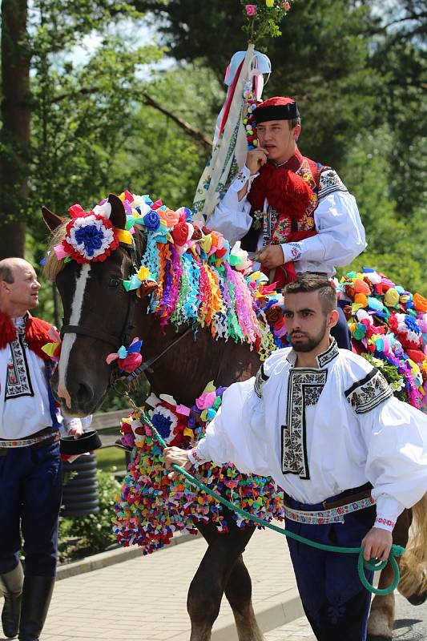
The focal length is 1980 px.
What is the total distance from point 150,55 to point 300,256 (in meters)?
14.0

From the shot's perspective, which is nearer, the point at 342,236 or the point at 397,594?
the point at 342,236

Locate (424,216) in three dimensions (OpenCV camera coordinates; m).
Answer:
(6.06, -2.99, 57.06)

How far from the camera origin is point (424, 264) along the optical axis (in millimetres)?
48094

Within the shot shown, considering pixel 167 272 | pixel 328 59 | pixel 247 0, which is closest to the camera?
pixel 167 272

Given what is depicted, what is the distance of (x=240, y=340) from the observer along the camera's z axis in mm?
10359

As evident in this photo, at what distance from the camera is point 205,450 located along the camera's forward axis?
843 cm

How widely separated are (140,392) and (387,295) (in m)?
2.82

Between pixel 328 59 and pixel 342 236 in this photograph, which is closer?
pixel 342 236

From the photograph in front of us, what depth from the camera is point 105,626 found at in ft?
41.9

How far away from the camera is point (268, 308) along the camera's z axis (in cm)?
1081

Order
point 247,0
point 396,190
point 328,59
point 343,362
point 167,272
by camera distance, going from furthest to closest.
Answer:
point 396,190 → point 328,59 → point 247,0 → point 167,272 → point 343,362

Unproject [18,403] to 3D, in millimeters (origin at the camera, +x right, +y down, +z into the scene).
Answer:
(-1125, 477, 11406)

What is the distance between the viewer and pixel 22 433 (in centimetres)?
1142

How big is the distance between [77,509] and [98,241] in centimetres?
806

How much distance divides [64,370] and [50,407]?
2.76 meters

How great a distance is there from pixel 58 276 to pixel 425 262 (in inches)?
1558

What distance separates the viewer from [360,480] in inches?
310

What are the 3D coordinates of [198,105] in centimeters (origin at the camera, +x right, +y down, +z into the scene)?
(-35, -489, 4503)

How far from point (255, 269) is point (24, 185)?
41.8 feet

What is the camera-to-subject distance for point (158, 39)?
29.6 meters

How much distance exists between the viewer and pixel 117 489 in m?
19.4

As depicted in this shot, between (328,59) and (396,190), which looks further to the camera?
(396,190)
